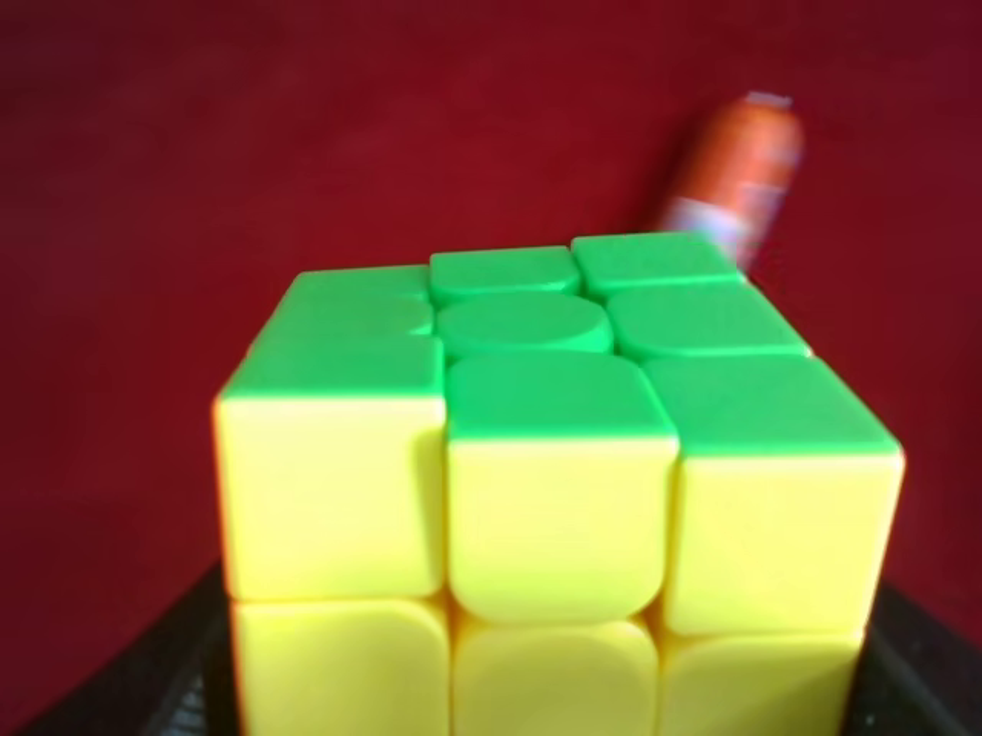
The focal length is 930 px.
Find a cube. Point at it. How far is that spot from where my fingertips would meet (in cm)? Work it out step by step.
Where the fingertips would meet: pixel (524, 587), depth ≈ 12.0 cm
Cube: pixel (560, 437), depth ≈ 6.9 cm
Forward = object depth − fingertip depth = 6.9 − 12.0 = -5.1 cm
Right of the fingertips ≈ 0.1 cm
Down from the fingertips ≈ -2.3 cm
Total distance = √(forward² + right² + down²) = √((-5.1)² + 0.1² + (-2.3)²) = 5.6 cm
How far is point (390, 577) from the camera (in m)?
0.075
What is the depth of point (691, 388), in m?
0.079
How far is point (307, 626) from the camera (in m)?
0.076
